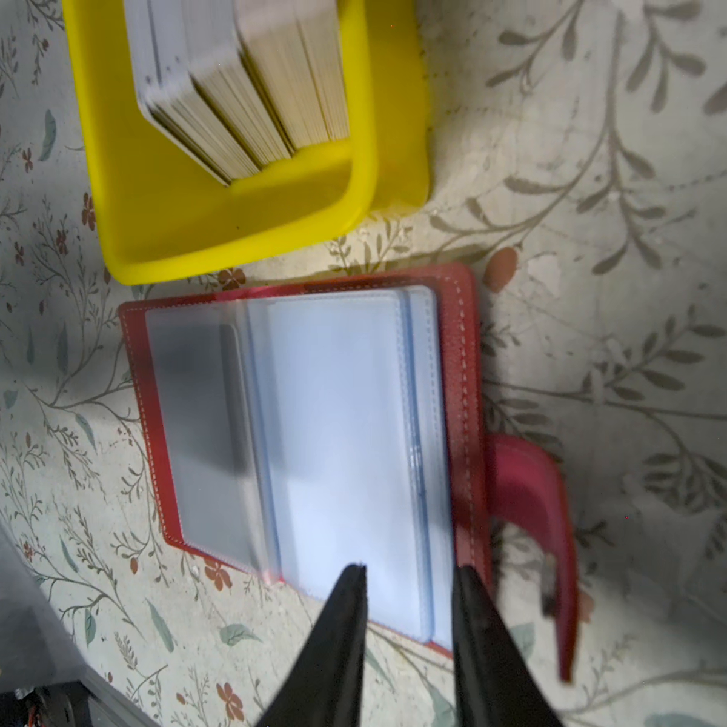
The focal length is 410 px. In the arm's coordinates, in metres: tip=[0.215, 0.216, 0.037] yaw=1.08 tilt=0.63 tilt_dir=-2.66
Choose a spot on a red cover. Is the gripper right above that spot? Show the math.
Red cover: at (529, 503)
Where the gripper would land: (441, 546)
Offset right in the picture ~ 0.022 m
Offset up in the picture ~ 0.016 m
Picture right, in the arm's axes = (cos(yaw), sin(yaw)) = (cos(1.08), sin(1.08)) = (0.471, 0.882)
Picture up, in the arm's axes = (-sin(yaw), cos(yaw)) = (-0.882, 0.471)
Move = offset right * picture right + offset up * picture up = 0.022 * (0.471, 0.882) + 0.016 * (-0.882, 0.471) = (-0.004, 0.027) m
Target = tip + move = (0.215, 0.216) + (-0.004, 0.027) = (0.211, 0.243) m
Distance to move = sqrt((-0.004)**2 + 0.027**2) = 0.027 m
Lined up (within 0.02 m)? 0.027 >= 0.02, so no
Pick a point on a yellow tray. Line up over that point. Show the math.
Yellow tray: at (182, 225)
Where the gripper would land: (441, 546)
Offset right in the picture ~ -0.083 m
Offset up in the picture ~ 0.083 m
Picture right, in the arm's axes = (cos(yaw), sin(yaw)) = (cos(1.08), sin(1.08)) = (0.471, 0.882)
Picture up, in the arm's axes = (-sin(yaw), cos(yaw)) = (-0.882, 0.471)
Move = offset right * picture right + offset up * picture up = -0.083 * (0.471, 0.882) + 0.083 * (-0.882, 0.471) = (-0.112, -0.034) m
Target = tip + move = (0.215, 0.216) + (-0.112, -0.034) = (0.103, 0.182) m
Distance to move = sqrt((-0.112)**2 + (-0.034)**2) = 0.117 m
Lined up before the move (within 0.02 m)? 0.117 >= 0.02, so no
